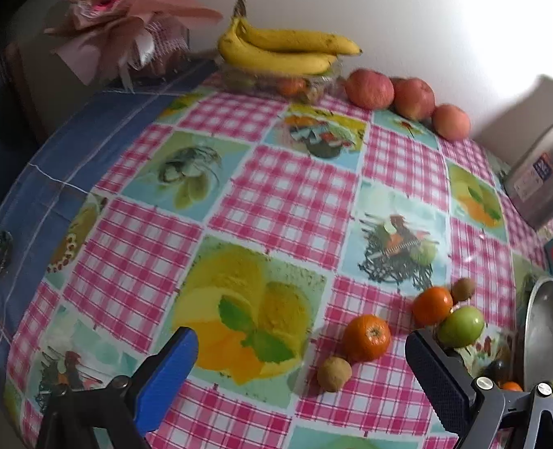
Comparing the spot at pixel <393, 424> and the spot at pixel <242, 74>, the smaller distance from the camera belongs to the spot at pixel <393, 424>.
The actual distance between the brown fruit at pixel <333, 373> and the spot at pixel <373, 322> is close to 4.7cm.
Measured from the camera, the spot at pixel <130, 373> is 14.9cm away.
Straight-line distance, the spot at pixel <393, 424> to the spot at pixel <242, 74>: 45.7cm.
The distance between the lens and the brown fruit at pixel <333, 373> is 14.5cm.
